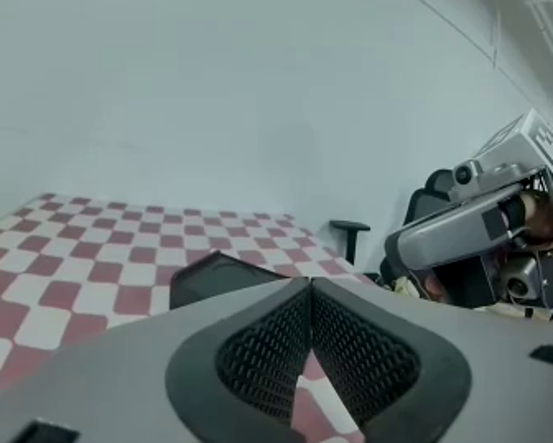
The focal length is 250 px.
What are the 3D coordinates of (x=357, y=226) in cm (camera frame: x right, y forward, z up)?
(40.6, 122.5, -3.5)

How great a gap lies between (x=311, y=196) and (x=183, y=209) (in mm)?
570

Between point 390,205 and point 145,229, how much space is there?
4.080ft

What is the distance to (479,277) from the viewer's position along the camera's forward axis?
16.6cm

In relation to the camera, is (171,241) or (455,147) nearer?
(171,241)

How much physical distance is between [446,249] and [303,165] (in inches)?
39.21

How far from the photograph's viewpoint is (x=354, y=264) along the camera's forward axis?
4.665 feet

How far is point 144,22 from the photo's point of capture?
67.4cm

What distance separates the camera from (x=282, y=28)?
828 millimetres

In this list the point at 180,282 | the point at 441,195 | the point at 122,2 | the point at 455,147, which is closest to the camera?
the point at 180,282

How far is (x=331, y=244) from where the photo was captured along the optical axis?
1.307 metres

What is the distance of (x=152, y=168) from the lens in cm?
89.4

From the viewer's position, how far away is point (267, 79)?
2.948ft

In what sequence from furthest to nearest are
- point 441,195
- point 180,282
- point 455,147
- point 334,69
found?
point 455,147
point 441,195
point 334,69
point 180,282

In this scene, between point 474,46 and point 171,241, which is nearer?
point 171,241

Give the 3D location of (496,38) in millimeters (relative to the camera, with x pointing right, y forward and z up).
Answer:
(1955, 1280, 1501)

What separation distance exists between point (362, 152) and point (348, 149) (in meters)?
0.099

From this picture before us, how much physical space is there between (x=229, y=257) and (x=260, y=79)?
73.1 centimetres

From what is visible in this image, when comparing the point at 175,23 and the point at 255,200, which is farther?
the point at 255,200

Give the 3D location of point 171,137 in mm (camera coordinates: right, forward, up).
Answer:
(-401, 874, 298)

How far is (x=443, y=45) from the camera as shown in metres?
1.121

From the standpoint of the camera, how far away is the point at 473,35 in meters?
1.182

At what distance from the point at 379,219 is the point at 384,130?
1.686 ft
